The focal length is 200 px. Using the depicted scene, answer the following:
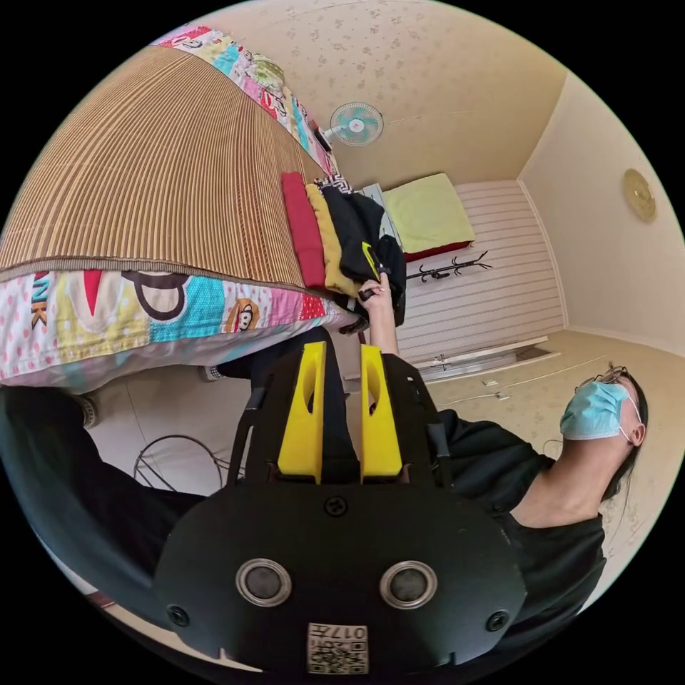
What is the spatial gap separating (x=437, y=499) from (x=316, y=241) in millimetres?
517

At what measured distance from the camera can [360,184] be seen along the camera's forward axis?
2.013 m

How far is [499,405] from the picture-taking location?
1.057m

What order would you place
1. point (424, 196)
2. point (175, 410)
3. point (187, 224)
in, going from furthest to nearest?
point (424, 196) > point (175, 410) > point (187, 224)

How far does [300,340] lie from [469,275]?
276.7cm

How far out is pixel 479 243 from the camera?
2.228 meters

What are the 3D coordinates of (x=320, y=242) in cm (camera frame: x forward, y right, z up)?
(45.7, -6.4, 26.7)

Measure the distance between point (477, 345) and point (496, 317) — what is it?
504 mm

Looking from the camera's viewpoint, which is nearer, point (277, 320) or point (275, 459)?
point (275, 459)

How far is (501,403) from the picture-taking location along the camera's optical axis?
1.071 m

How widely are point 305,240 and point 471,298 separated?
271.1cm

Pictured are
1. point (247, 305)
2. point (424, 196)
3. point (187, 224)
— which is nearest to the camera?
point (187, 224)

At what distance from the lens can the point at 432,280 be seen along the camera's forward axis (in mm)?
2465

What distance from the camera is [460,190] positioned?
83.42 inches

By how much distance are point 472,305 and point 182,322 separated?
2.996 meters

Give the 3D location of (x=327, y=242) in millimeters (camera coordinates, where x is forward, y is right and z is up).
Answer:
(447, -47, 261)

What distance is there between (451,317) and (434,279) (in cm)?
56.5

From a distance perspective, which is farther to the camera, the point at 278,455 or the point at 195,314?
the point at 195,314

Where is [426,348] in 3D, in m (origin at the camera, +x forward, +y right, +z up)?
(2.684, 1.118, 0.020)

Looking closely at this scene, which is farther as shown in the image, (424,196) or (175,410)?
(424,196)

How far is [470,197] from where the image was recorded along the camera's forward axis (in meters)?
2.101

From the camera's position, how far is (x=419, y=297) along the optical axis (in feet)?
8.461

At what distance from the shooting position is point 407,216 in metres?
2.122
